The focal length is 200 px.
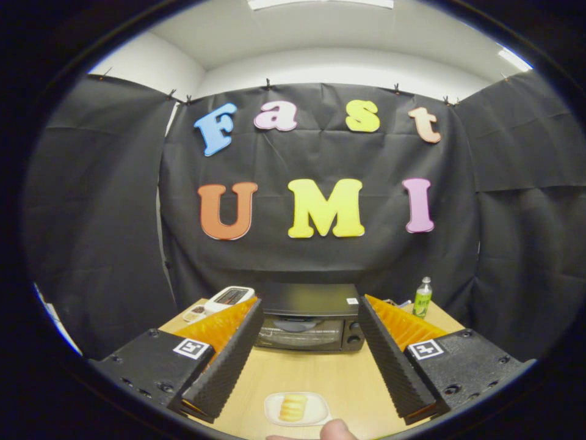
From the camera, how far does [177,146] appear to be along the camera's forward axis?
2.982 feet

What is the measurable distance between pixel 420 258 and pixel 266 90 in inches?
54.14

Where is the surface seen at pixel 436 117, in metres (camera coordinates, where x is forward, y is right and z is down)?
(0.847, 0.909, -0.801)

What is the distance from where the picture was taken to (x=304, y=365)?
16.13 inches

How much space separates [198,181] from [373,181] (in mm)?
896

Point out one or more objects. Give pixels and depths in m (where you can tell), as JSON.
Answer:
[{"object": "wooden table", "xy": [340, 376]}, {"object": "white toaster", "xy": [230, 297], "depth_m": 0.603}, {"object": "green bottle", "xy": [422, 297], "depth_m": 0.539}, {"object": "small white plate", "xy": [314, 404]}, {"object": "black toaster oven", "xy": [309, 318], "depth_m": 0.450}]

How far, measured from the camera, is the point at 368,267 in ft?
2.71

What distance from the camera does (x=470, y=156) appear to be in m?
0.81

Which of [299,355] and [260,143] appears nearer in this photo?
[299,355]

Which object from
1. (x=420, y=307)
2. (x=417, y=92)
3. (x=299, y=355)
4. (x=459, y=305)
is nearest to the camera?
(x=299, y=355)

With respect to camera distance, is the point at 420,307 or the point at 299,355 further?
the point at 420,307

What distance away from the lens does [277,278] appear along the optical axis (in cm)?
86.0

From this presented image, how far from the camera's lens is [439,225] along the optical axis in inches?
32.38

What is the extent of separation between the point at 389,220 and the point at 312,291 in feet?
1.77

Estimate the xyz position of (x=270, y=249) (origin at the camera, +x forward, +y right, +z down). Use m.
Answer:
(0.885, -0.106, 0.154)

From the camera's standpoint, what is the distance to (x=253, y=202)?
2.990 feet

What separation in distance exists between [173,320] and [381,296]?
963 mm

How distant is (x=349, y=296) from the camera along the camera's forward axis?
0.55 meters
